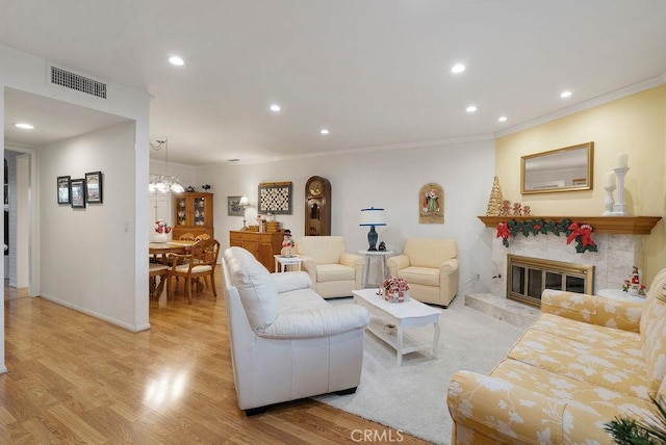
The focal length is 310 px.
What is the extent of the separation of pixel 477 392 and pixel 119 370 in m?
2.63

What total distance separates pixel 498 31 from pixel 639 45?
1142 millimetres

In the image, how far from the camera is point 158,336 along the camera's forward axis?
313cm

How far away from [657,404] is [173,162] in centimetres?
834

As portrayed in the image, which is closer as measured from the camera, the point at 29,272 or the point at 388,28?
the point at 388,28

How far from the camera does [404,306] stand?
9.27ft

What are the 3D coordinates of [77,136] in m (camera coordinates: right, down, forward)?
(-3.16, -1.06, 3.85)

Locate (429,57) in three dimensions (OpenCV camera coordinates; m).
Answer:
(0.77, -1.32, 2.48)

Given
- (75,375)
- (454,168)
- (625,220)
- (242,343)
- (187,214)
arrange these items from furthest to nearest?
(187,214) > (454,168) > (625,220) > (75,375) > (242,343)

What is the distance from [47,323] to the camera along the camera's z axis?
341cm

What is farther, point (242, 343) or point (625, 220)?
point (625, 220)

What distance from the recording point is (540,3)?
1864mm

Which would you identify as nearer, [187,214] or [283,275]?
[283,275]

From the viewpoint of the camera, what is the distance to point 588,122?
3.47m

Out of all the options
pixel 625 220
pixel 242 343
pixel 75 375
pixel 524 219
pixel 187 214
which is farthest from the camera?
pixel 187 214

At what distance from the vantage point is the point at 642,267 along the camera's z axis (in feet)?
9.93

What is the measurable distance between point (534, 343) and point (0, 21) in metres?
3.98

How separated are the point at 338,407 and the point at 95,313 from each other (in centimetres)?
327

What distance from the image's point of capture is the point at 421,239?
4992mm

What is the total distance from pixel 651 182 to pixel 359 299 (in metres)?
3.03

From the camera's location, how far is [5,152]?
510 centimetres

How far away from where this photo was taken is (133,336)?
3.12 m

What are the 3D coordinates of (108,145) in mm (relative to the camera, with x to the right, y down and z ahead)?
(-2513, -869, 3488)
